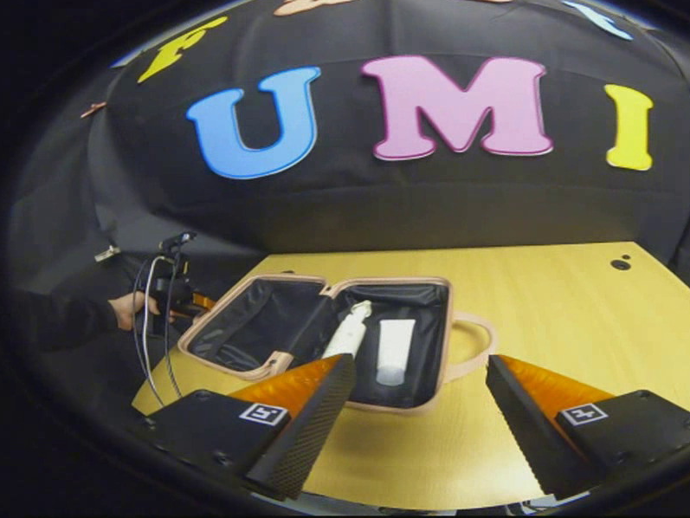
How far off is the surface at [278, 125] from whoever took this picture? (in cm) Somewhere near 50.3 cm.
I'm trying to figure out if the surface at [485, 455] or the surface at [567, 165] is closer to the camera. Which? The surface at [485, 455] is in front.
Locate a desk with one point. [551, 320]
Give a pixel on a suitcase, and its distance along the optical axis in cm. [325, 333], 43.0 cm
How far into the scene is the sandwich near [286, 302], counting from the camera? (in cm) I can't tell, because I don't see any sandwich.
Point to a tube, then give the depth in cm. [396, 351], 38.0 cm
